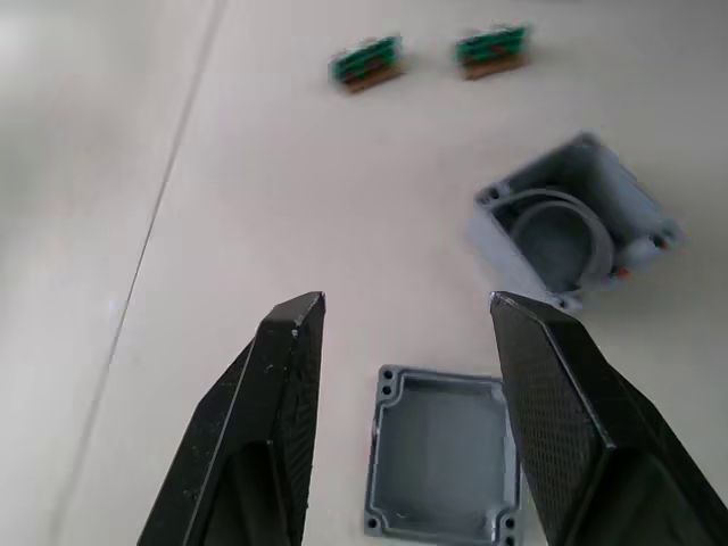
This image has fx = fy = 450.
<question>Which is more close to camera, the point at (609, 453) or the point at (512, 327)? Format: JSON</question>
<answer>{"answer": "point at (609, 453)"}</answer>
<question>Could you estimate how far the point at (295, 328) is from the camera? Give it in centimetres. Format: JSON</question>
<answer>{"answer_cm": 7}</answer>
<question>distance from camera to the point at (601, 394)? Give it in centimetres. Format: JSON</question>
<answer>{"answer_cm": 6}</answer>
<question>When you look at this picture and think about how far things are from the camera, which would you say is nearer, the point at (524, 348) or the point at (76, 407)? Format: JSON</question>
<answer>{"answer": "point at (524, 348)"}</answer>
